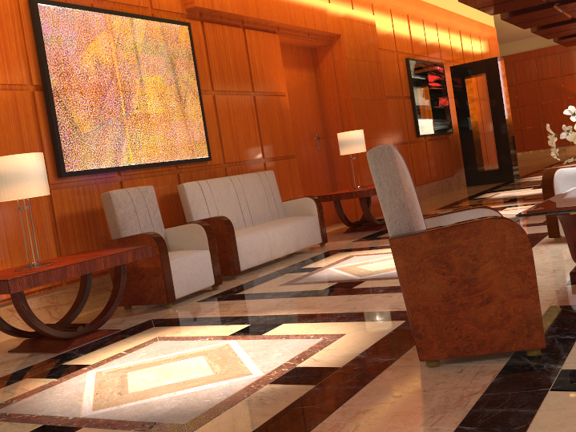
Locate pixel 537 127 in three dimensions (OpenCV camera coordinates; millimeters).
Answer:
(8825, -3111, 24709)

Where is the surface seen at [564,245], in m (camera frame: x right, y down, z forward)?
(2.17, 0.23, 5.52)

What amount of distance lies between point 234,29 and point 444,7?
27.6ft

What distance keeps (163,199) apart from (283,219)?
135cm

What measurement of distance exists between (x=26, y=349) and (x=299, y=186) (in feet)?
16.1

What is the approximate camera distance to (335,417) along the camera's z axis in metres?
2.60

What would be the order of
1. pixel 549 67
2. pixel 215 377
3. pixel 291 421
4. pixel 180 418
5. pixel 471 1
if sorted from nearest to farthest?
pixel 291 421 → pixel 180 418 → pixel 215 377 → pixel 471 1 → pixel 549 67

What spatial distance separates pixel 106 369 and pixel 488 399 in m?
2.17

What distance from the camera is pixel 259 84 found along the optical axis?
8.53 metres

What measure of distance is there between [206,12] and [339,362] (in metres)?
5.38

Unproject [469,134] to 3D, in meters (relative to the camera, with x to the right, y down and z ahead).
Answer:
(3.72, -1.67, 14.36)

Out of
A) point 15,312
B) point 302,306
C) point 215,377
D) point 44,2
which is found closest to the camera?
point 215,377

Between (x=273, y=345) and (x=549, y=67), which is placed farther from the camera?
(x=549, y=67)

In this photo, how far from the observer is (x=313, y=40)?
990 centimetres

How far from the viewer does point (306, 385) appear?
9.96 feet

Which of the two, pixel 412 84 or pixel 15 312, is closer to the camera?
pixel 15 312

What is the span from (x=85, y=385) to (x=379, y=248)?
4.03 m

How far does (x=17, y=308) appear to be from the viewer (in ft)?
14.4

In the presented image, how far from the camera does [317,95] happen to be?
1055 centimetres

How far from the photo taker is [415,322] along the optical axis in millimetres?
2947

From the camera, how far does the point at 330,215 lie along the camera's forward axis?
1053 cm

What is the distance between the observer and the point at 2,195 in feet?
14.9

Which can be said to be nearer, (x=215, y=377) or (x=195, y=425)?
(x=195, y=425)
